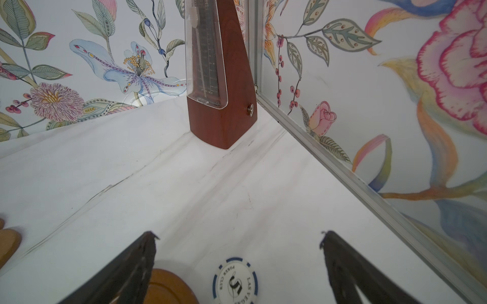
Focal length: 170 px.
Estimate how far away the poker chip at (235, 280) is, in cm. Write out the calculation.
Real span ≈ 3.9 cm
Opposite edges: (213, 280), (257, 280)
Span in the image = 257 − 213 = 44 px
Depth = focal length × real span ÷ span in the image = 170 × 3.9 ÷ 44 = 15.1 cm
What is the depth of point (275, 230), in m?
0.182
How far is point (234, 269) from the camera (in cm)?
15.8
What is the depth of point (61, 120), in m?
0.393
